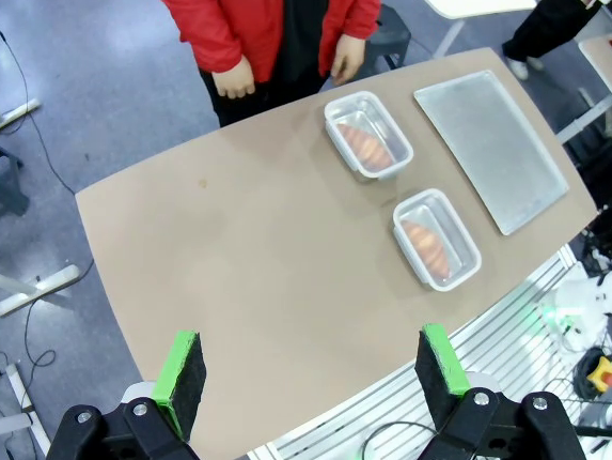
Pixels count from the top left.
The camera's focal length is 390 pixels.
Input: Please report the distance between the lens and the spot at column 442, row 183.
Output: It's roughly 82.9 centimeters from the lens.
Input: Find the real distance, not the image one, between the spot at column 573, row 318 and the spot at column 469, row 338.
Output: Just about 33.0 centimeters.
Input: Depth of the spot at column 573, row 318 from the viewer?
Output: Maybe 86.7 centimeters.
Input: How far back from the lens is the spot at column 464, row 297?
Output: That's 75.5 centimeters.
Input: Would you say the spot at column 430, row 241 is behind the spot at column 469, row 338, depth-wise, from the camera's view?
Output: no
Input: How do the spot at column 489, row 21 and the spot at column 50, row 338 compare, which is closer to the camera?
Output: Looks like the spot at column 50, row 338.
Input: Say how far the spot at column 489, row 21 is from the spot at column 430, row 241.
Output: Looks like 252.2 centimeters.
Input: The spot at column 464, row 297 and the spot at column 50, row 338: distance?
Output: Roughly 161.9 centimeters.
